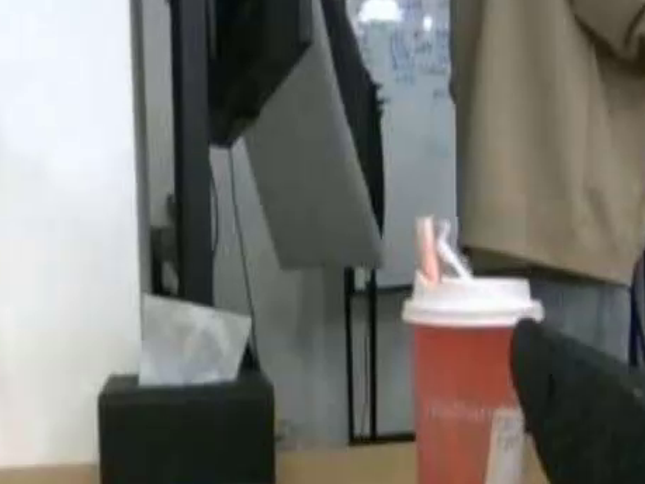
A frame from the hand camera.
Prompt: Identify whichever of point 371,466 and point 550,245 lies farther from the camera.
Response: point 550,245

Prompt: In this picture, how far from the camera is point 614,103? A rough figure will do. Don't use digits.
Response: one hundred thirty-nine centimetres

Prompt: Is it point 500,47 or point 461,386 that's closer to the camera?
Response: point 461,386

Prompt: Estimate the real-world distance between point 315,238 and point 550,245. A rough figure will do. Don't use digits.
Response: eighty-nine centimetres

